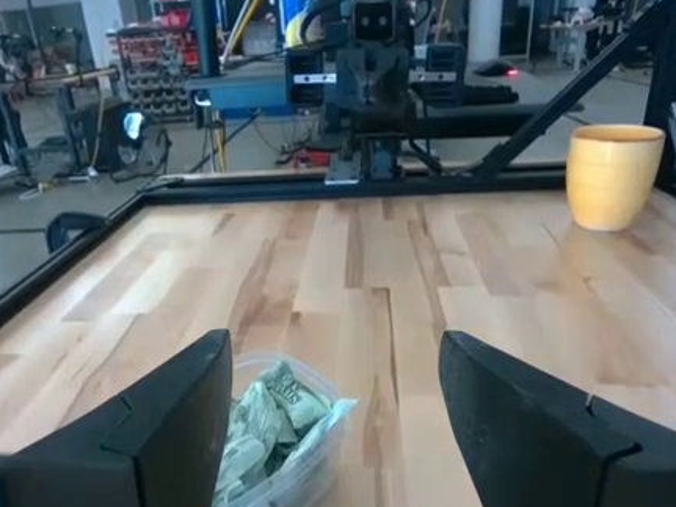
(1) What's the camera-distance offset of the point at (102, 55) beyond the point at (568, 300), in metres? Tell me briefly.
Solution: Estimated 2.97 m.
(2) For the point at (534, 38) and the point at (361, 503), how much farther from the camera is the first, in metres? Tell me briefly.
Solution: The gap is 2.90 m.
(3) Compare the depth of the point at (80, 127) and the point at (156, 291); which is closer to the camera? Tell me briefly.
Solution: That's the point at (156, 291).
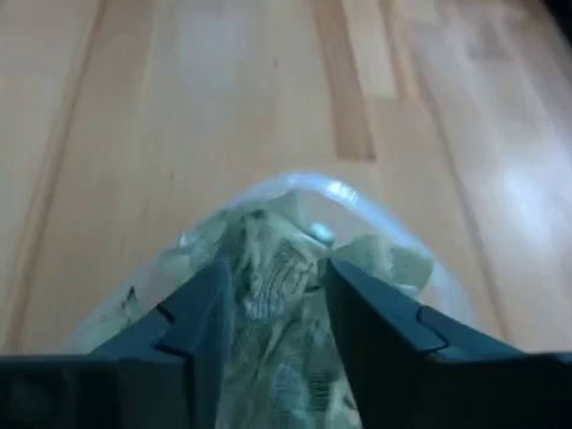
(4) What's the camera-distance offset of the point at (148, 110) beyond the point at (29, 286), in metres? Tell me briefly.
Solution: Estimated 0.06 m.
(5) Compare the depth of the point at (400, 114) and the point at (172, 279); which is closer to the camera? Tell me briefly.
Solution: That's the point at (172, 279).
